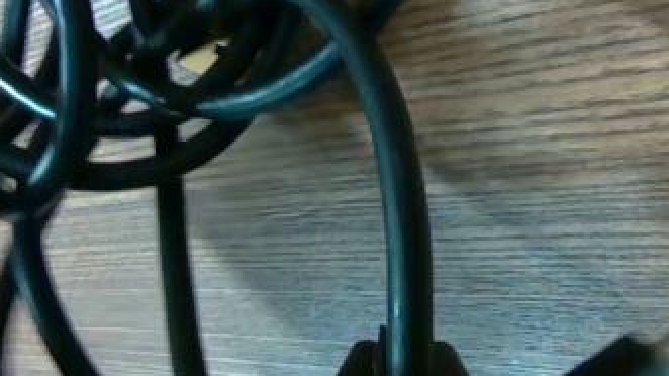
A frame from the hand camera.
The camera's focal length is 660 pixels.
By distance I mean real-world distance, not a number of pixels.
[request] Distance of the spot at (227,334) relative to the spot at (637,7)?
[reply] 15.1 centimeters
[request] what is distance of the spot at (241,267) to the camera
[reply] 19.3 centimeters
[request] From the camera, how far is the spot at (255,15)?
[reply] 13.4 centimeters
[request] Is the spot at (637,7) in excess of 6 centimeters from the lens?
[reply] yes
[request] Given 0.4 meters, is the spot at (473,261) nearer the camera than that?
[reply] yes
